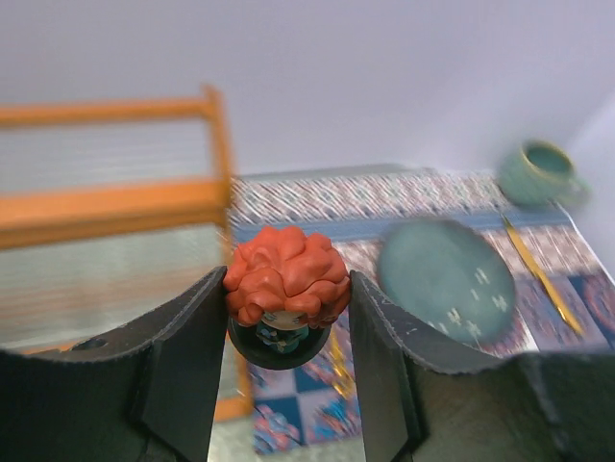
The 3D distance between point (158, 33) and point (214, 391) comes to 17.2 in.
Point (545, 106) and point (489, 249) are 10.5 in apart.
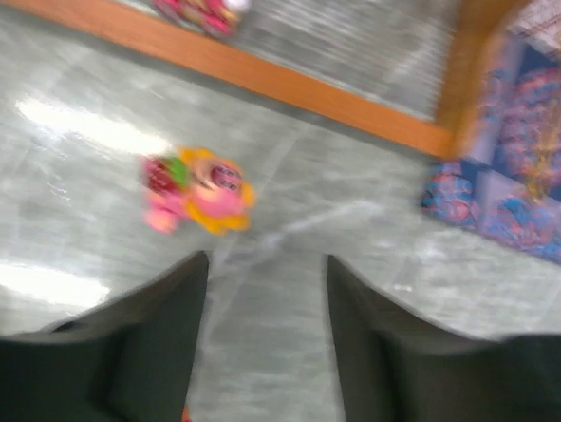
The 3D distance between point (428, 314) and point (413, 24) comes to 9.1 in.
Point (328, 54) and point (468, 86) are 4.1 in apart.
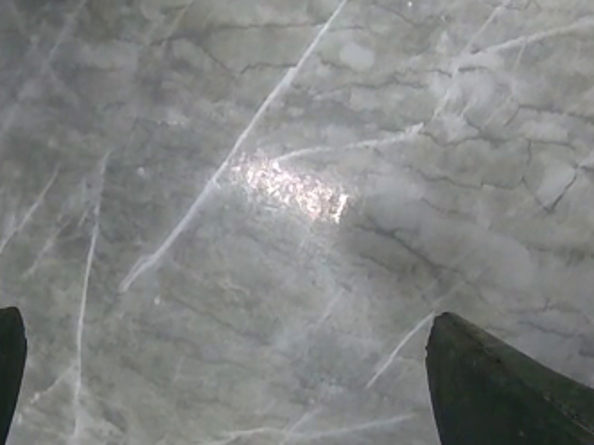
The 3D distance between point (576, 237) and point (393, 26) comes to 2.8 in.
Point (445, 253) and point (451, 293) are 0.4 in apart.
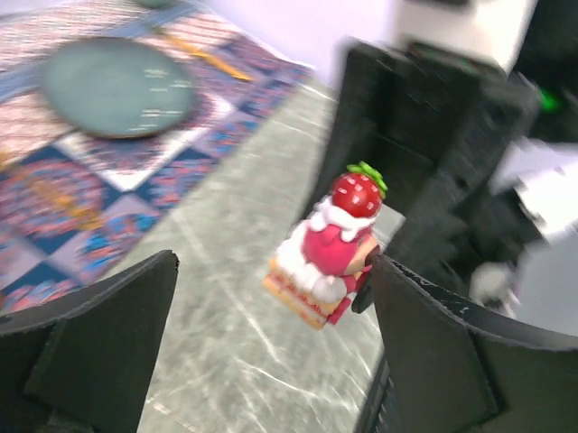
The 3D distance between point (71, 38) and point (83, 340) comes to 25.1 in.
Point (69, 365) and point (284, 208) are 16.8 in apart.
